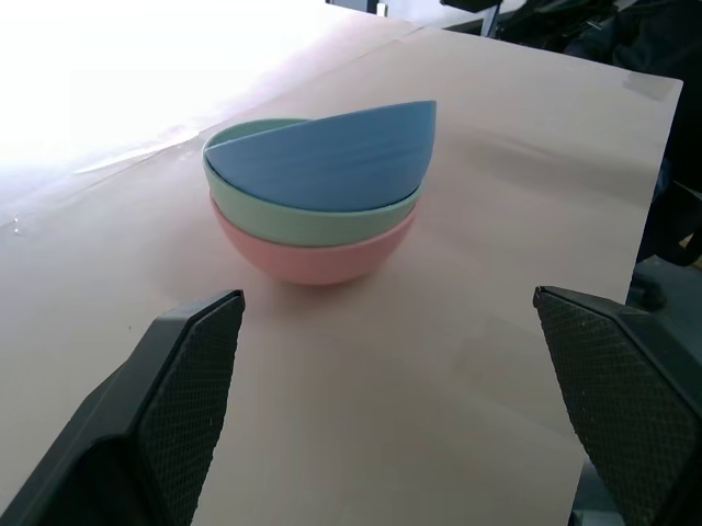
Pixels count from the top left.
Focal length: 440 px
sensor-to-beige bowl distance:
no beige bowl in view
